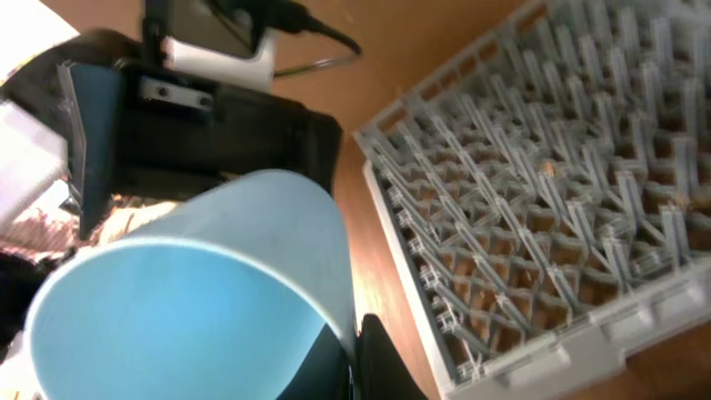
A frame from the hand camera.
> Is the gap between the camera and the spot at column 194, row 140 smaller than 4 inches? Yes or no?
No
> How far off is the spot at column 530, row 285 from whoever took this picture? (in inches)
16.5 inches
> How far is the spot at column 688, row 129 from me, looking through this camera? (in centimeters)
40.6 centimeters
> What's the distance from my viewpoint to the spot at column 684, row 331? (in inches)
12.6 inches
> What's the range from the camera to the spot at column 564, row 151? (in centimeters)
48.0 centimeters
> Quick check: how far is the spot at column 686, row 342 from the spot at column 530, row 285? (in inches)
5.4 inches
